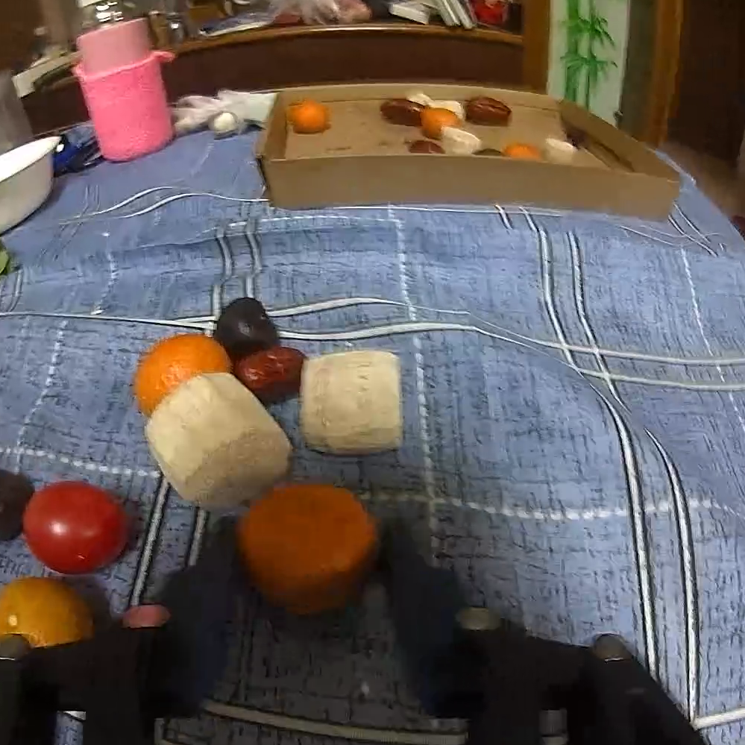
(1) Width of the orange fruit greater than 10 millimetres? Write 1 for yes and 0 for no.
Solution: 1
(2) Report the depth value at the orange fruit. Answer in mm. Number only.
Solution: 103
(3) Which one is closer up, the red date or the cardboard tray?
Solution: red date
